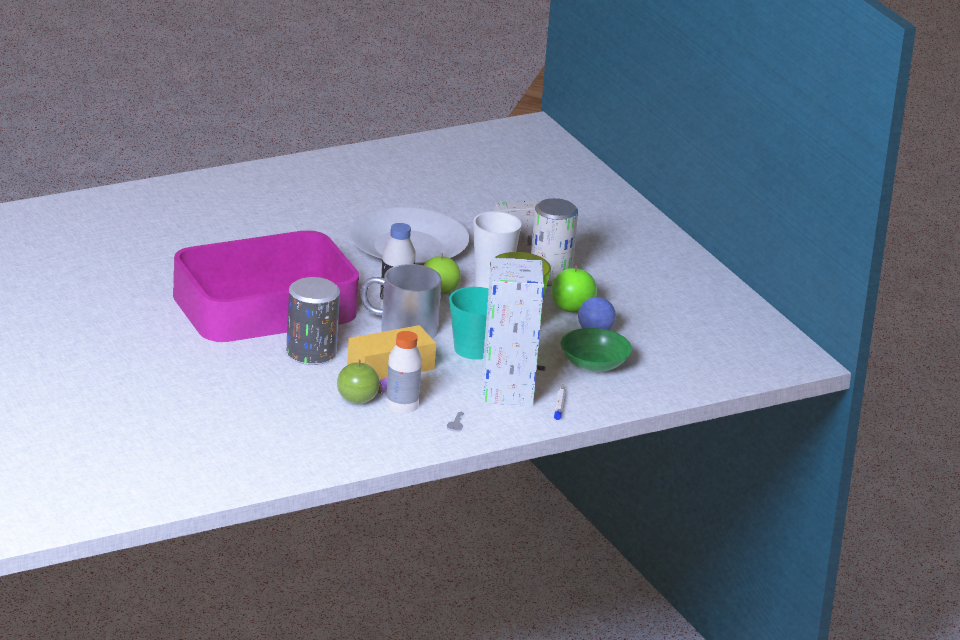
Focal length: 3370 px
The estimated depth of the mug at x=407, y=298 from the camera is 495 centimeters.
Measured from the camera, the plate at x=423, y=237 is 528 centimeters away.
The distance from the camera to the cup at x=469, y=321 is 492 centimeters.
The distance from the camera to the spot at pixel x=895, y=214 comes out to 695 centimeters.
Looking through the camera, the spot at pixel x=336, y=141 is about 707 centimeters away.
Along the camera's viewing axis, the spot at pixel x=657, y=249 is 530 centimeters out.
